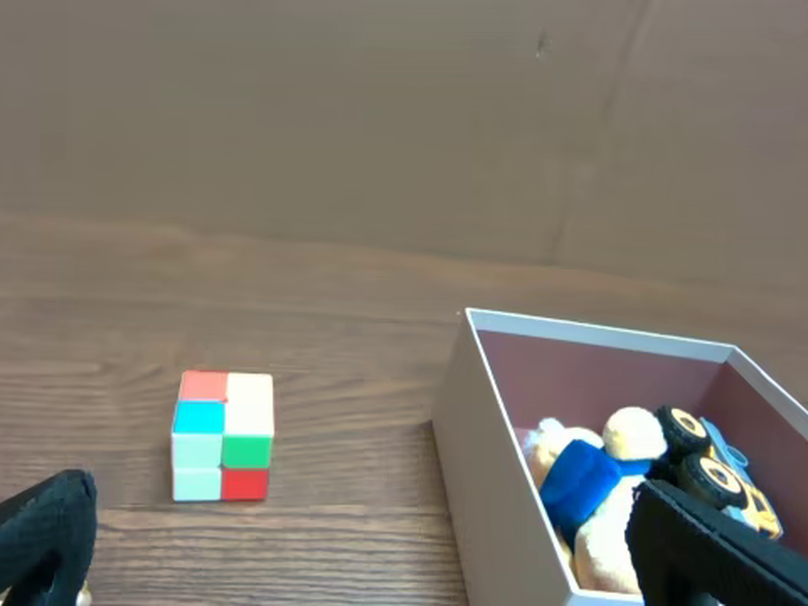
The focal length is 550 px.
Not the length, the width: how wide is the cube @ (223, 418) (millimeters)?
Looks like 48 millimetres.

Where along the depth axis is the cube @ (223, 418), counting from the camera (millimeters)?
It's 277 millimetres away.

